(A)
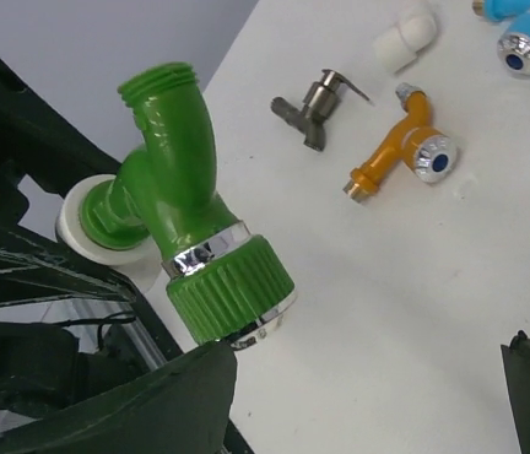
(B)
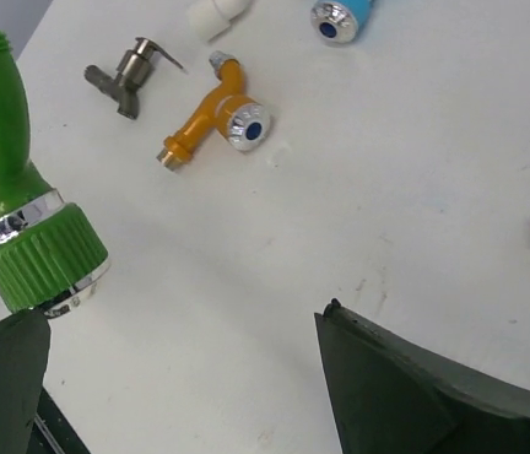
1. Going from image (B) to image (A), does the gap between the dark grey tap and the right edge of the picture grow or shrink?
Shrink.
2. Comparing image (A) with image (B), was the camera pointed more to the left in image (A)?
Yes.
